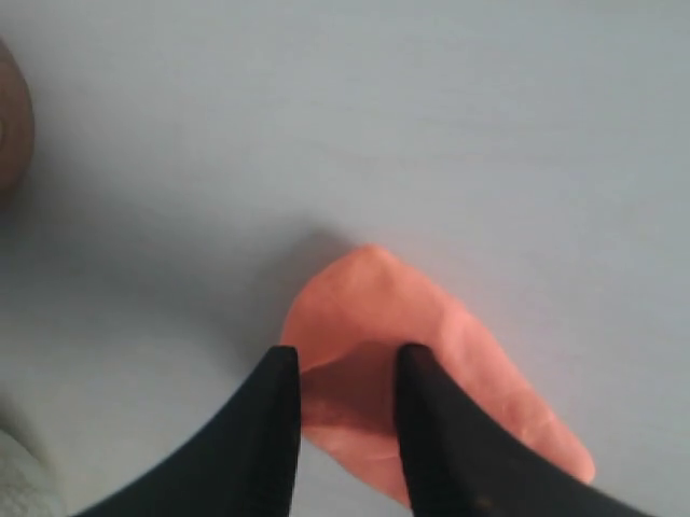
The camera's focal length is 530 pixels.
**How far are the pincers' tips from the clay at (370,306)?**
0.019 m

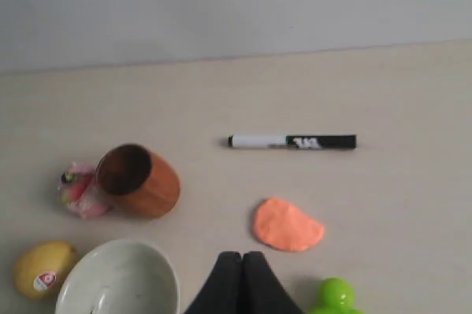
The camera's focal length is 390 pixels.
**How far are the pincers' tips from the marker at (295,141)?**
0.332 m

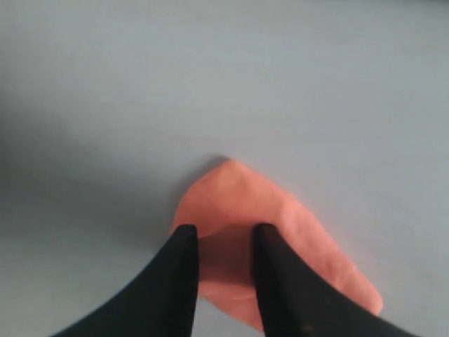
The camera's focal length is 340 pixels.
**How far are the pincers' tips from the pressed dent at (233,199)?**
0.021 m

